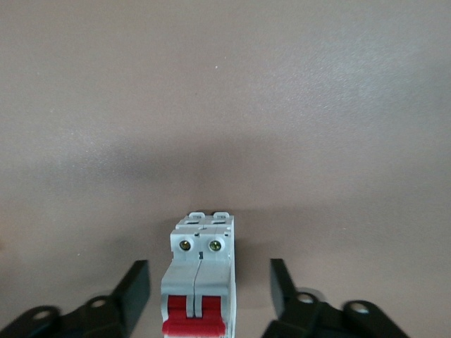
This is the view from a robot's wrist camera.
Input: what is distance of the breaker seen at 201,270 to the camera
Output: Depth: 5.9 inches.
